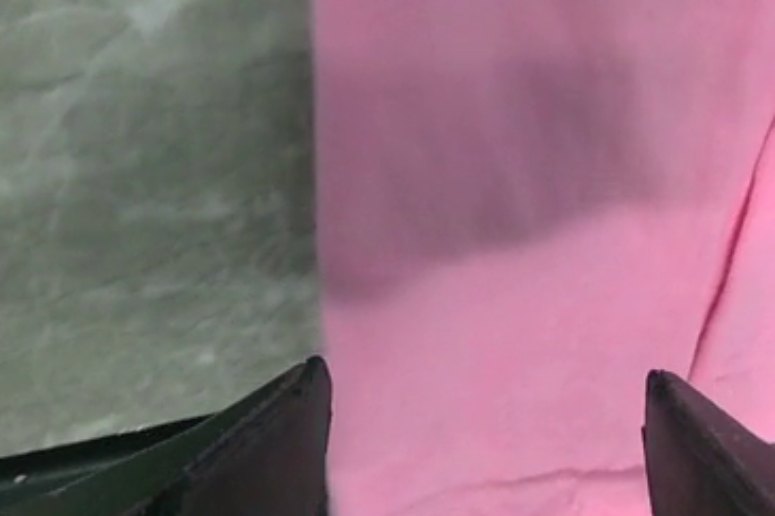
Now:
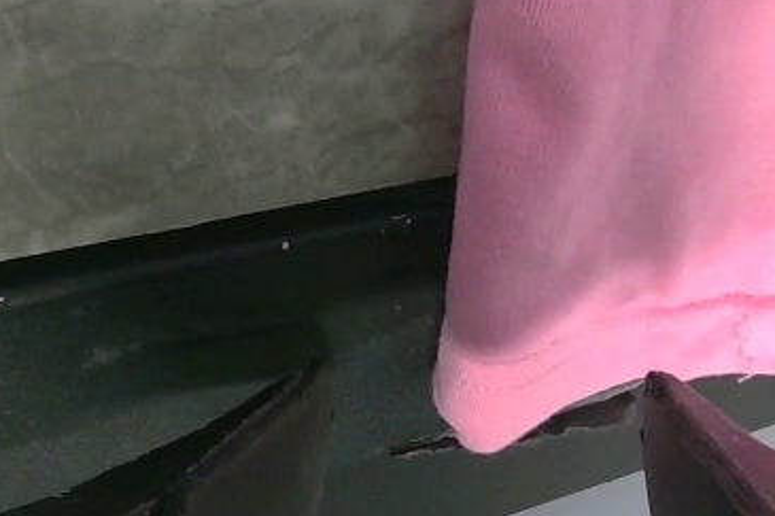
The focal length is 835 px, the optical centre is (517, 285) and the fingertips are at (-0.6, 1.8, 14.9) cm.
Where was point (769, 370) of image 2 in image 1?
out of view
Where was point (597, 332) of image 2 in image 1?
[450, 498]
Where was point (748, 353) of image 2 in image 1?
out of view
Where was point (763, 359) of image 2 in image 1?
out of view
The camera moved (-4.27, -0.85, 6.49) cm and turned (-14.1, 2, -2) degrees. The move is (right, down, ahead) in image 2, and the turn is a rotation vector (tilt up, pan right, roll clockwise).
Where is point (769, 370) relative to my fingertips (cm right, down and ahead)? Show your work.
Same point in image 1: out of view, so can't triangulate
Estimated depth ~ 19.3 cm
Right of the camera = (x - centre x) * depth / focal length = (769 - 517) * 19.3 / 835 = 5.8 cm
Down from the camera = (y - centre y) * depth / focal length = (370 - 285) * 19.3 / 835 = 2.0 cm
From the fingertips = (right, down, depth) - fingertips = (5.8, 2.0, 19.3) - (-0.6, 1.8, 14.9) = (6.4, 0.2, 4.4) cm
Between the fingers? no
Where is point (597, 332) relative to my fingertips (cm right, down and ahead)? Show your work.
Same point in image 1: (450, 498)
Lens distortion: small
Without the rotation = (450, 498) rotated by (14.1, -2, 2) degrees = (419, 286)
Parallax in x = 419 - 597 = -178 px
Pixels from centre = 419 - 517 = -98 px
Depth = (focal length * move right - pixels from centre * move ahead) / parallax = (835 * (-4.27) - (-98) * 6.49) / (-178) = (-3565.45 - (-636.02)) / (-178) = -2929.43 / (-178) = 16.5 cm
Right of the camera = (x - centre x) * depth / focal length = (597 - 517) * 16.5 / 835 = 1.6 cm
Down from the camera = (y - centre y) * depth / focal length = (332 - 285) * 16.5 / 835 = 0.9 cm
From the fingertips = (right, down, depth) - fingertips = (1.6, 0.9, 16.5) - (-0.6, 1.8, 14.9) = (2.2, -0.9, 1.6) cm
Between the fingers? no
